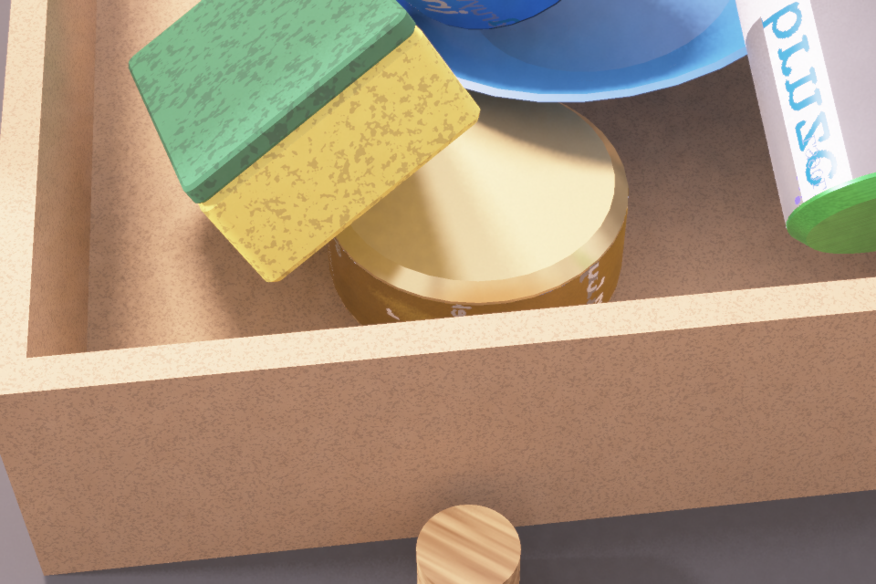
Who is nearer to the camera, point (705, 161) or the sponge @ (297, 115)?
sponge @ (297, 115)
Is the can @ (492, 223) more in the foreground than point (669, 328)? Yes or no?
No
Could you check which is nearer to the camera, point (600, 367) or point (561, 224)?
point (600, 367)
